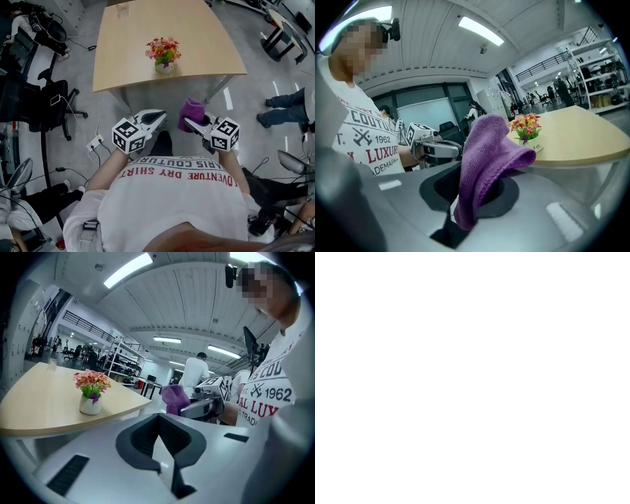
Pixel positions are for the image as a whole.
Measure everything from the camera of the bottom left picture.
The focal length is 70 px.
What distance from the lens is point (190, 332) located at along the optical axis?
7.284 feet

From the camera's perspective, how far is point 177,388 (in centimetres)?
17.0

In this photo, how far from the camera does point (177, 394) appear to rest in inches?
6.51

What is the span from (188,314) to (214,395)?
247.4cm

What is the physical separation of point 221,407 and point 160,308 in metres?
2.67

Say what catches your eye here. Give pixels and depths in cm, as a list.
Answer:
- pot (91, 405): 25.6 cm
- cloth (175, 398): 15.9 cm

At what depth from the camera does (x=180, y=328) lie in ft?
7.71

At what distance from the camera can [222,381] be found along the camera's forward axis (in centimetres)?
17.7

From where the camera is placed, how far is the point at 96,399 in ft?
0.92

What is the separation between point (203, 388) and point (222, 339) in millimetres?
2843

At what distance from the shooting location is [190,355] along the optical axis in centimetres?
407.0

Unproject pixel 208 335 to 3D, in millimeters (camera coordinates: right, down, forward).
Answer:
(1660, -1419, 1998)

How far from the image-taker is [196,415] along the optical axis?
14.0cm

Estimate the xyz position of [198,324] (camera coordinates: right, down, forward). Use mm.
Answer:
(1279, -1684, 1871)

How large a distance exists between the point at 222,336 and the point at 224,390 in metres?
2.92
